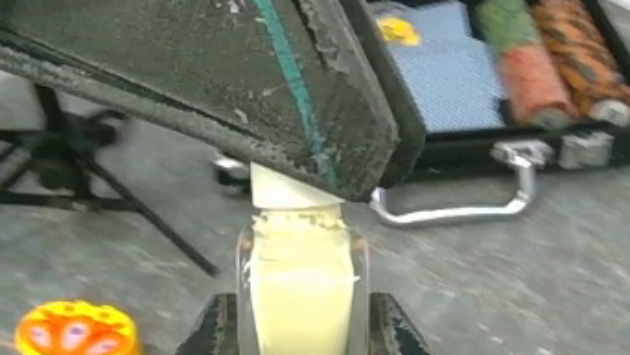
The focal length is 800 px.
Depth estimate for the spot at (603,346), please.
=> 0.433 meters
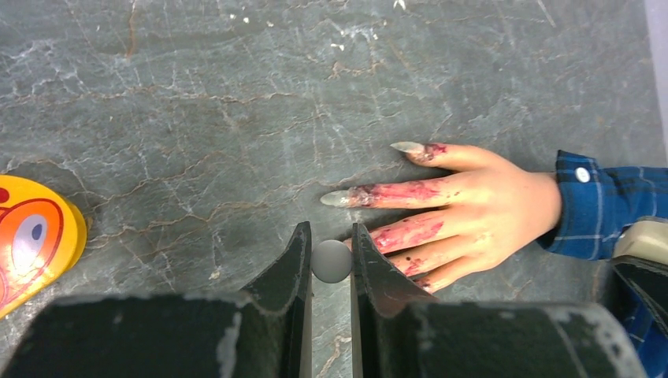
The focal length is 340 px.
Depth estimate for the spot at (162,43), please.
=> 0.157 meters
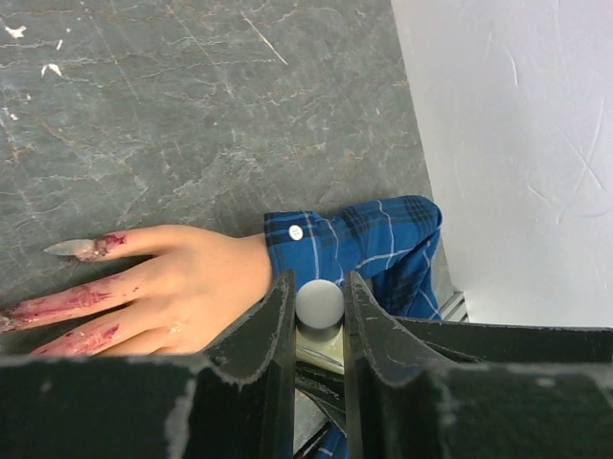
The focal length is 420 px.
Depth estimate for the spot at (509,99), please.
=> 0.663 meters
